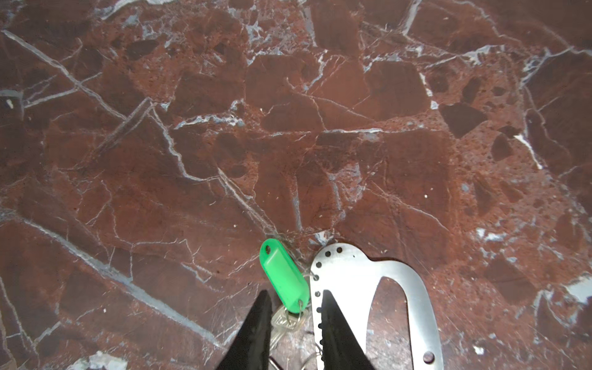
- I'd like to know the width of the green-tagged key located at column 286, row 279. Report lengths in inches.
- 0.8 in
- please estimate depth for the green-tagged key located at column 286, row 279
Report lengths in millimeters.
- Depth: 134 mm.
